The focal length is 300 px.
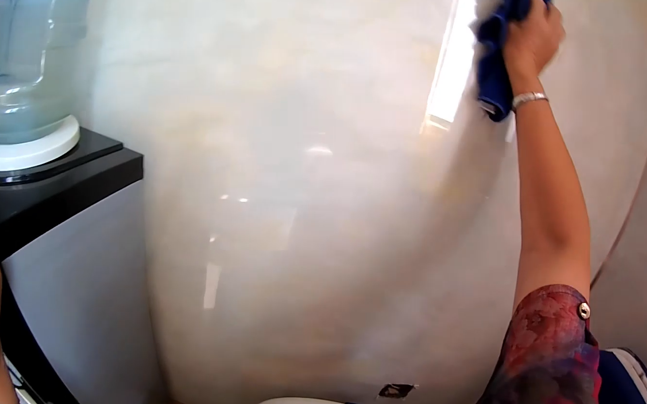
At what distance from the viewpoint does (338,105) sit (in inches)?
14.34

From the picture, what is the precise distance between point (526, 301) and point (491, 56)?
0.29 meters

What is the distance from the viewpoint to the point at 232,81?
362 mm

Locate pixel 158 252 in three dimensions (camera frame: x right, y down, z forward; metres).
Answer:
(-0.298, 0.099, 0.479)

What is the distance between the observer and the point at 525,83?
0.28 m

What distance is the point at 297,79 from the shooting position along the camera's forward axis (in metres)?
0.36

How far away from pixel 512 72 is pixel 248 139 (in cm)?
35.8

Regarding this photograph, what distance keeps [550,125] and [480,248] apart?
0.25 meters

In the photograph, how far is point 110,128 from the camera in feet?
1.28

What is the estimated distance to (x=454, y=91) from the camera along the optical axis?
347mm

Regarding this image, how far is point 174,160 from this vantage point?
1.346ft

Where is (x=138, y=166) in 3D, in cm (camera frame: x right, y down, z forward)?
(-25.9, -4.5, 35.9)

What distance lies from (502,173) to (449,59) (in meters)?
0.19

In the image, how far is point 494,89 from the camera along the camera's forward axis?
1.013 feet

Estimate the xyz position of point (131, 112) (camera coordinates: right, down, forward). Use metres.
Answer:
(-0.301, -0.133, 0.382)

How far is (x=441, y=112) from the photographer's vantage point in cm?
35.8
